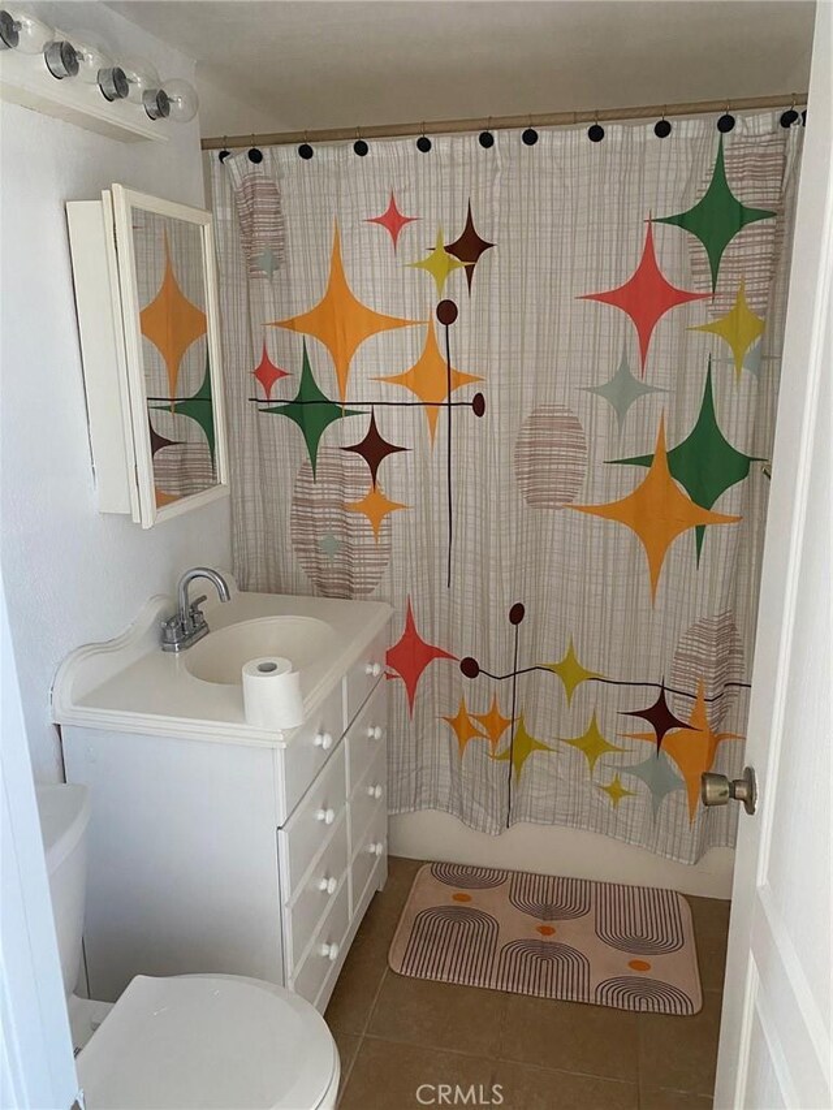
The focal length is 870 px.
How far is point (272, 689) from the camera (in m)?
1.660
